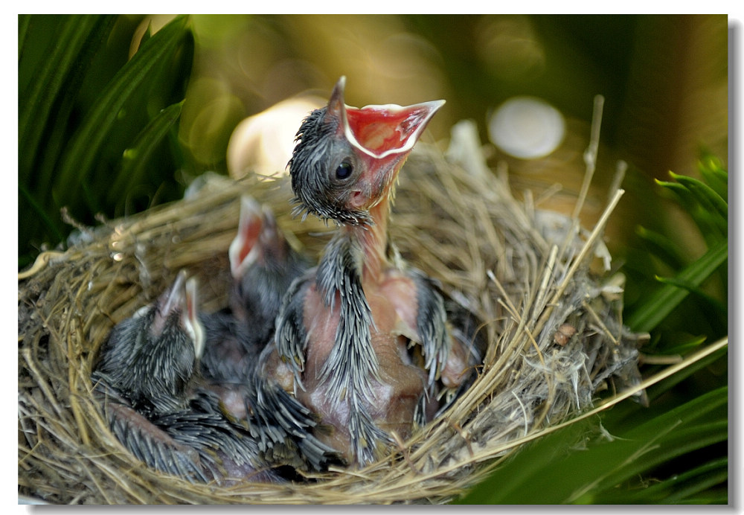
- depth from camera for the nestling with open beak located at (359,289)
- 14.3 cm
